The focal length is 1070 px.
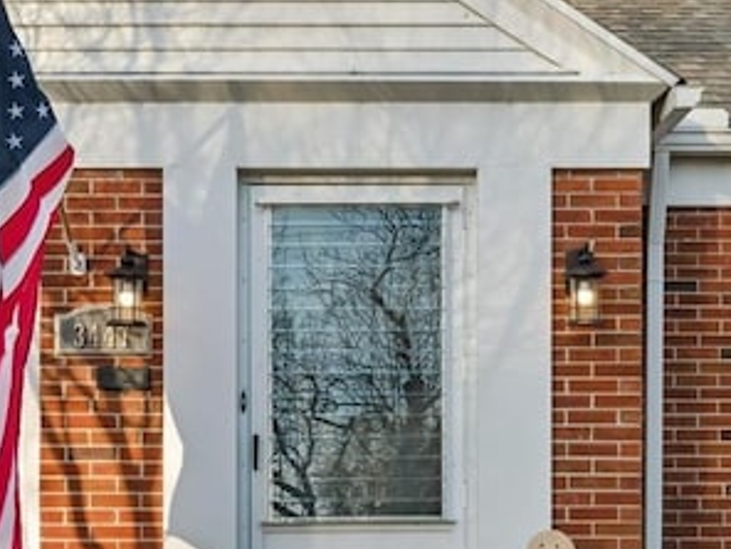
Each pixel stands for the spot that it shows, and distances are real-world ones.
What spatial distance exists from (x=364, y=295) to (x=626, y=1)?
11.9 ft

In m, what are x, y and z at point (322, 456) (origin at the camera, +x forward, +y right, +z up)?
(5.02, -0.21, -0.86)

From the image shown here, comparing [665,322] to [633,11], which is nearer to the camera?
[665,322]

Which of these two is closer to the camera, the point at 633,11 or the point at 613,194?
the point at 613,194

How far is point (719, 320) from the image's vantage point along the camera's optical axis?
5559 mm

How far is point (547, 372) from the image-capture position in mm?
4906

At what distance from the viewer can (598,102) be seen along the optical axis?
16.5ft

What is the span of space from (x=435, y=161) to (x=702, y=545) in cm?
242

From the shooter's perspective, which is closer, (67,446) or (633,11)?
(67,446)

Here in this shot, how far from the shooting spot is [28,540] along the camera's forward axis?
15.8 ft

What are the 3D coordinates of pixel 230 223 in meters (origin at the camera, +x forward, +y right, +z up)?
(4.92, -0.62, 0.23)

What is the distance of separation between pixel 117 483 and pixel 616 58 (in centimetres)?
298

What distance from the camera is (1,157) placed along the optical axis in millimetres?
4125

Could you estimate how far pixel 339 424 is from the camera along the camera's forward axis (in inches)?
198

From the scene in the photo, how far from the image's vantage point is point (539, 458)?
191 inches

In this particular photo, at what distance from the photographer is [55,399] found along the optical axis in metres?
4.84

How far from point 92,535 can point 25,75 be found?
2.04 metres

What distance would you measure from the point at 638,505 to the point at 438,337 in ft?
3.96

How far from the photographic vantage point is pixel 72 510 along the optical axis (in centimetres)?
479

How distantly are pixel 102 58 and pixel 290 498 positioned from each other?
2.21m

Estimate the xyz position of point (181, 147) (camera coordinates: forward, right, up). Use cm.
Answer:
(495, -85, 58)
